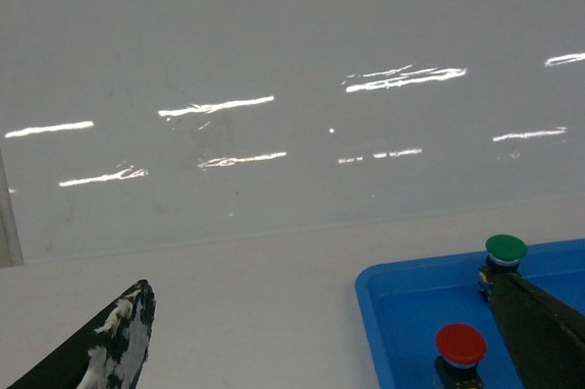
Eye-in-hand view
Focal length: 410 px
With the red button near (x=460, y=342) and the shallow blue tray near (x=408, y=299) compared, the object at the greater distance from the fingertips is the shallow blue tray.
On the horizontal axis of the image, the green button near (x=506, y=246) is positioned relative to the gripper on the right.
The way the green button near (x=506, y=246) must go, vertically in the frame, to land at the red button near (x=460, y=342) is down.
